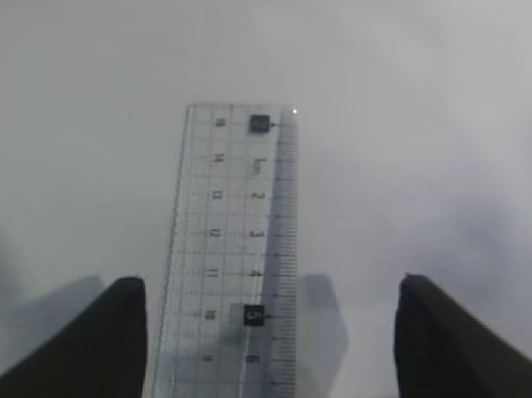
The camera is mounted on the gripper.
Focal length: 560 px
Counting only the direction the gripper points, the ruler seen at (221, 373) is ahead of the jaw tips by 0.011 metres.
Aligning the TCP with the ruler seen at (221, 373) requires a shift to the left.
To line the gripper up with the ruler seen at (221, 373) in its own frame, it must move 0.024 metres down.
